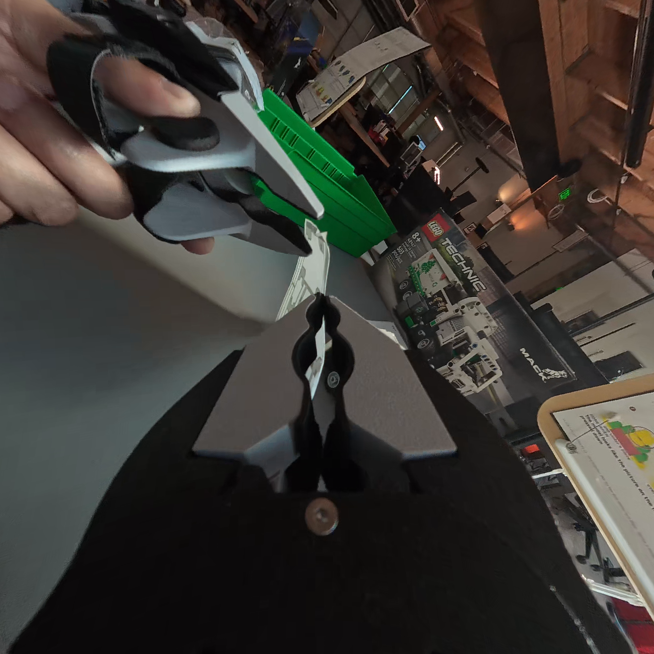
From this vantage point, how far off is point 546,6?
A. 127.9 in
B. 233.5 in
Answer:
A. 127.9 in
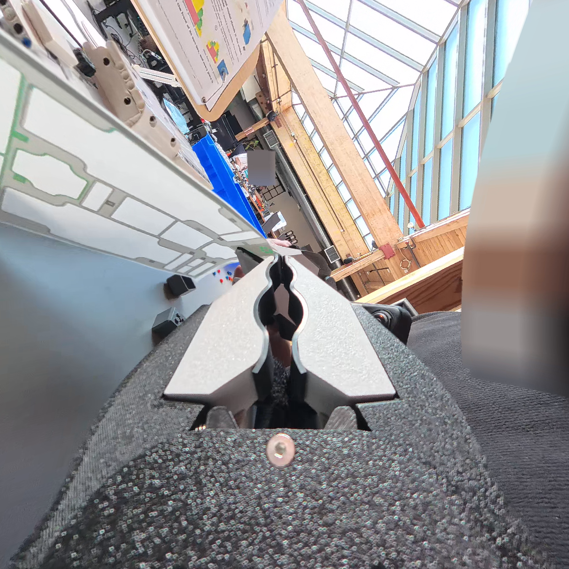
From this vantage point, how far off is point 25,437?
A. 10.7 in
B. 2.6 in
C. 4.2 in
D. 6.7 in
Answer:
C. 4.2 in
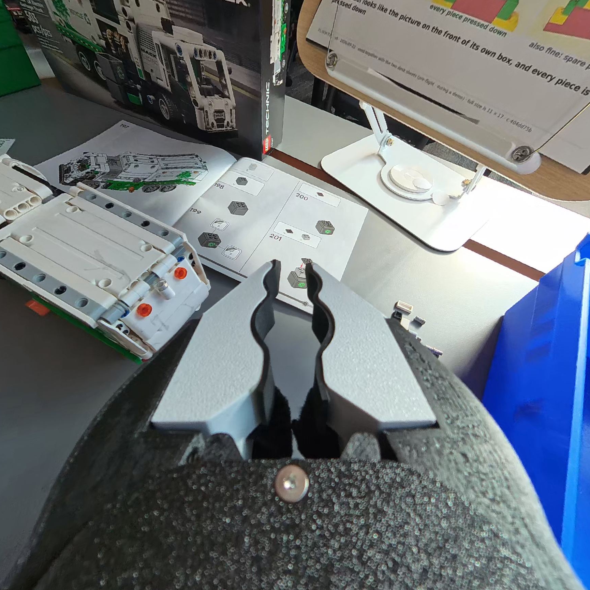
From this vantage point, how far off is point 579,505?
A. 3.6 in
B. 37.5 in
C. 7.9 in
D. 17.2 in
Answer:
C. 7.9 in
